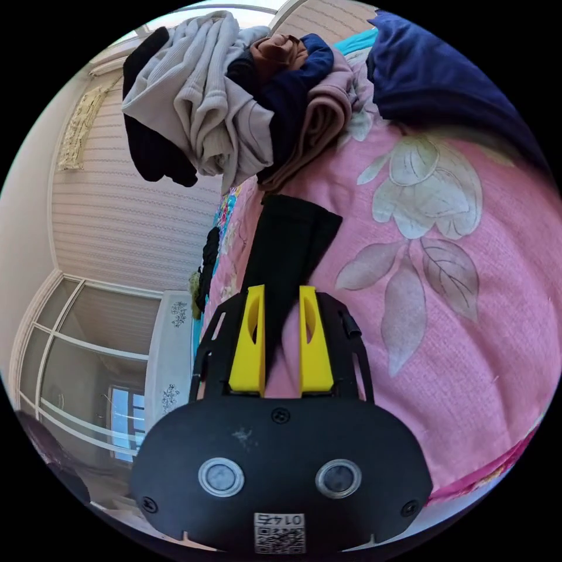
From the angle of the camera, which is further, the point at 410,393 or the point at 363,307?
the point at 363,307

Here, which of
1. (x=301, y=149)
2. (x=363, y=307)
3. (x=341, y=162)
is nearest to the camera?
(x=363, y=307)

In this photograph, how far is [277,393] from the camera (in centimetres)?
17.3

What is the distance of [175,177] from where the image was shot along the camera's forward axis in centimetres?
17.9

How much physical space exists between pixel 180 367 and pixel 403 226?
1723 millimetres

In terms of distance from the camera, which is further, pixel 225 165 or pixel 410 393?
pixel 225 165

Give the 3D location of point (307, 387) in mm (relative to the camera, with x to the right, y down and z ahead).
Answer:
(11, 40, 59)

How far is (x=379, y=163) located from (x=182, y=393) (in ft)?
5.505

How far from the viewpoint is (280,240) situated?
155 millimetres

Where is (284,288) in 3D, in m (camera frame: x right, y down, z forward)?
(0.005, 0.002, 0.155)

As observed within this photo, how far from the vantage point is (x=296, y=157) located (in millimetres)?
185

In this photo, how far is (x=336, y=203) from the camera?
135 mm

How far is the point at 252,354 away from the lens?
0.235ft

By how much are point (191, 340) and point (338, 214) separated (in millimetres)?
1789

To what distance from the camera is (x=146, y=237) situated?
4.485ft

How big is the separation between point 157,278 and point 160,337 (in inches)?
30.05

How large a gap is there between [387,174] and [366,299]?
94 mm

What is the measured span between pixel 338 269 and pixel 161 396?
164.3 cm

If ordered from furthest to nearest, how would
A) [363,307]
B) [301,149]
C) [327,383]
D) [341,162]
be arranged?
[301,149], [341,162], [363,307], [327,383]

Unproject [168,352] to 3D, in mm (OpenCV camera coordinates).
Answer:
(-1068, 635, 1309)

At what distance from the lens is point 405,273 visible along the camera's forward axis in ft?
0.258

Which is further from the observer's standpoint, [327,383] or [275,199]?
[275,199]

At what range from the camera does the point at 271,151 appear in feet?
0.532
